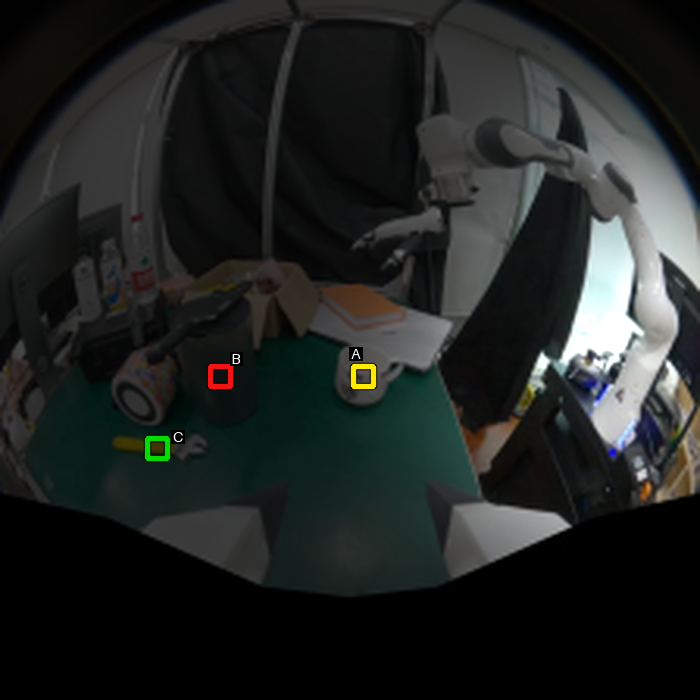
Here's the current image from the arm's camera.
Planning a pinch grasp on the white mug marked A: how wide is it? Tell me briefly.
About 0.10 meters, judging by the image.
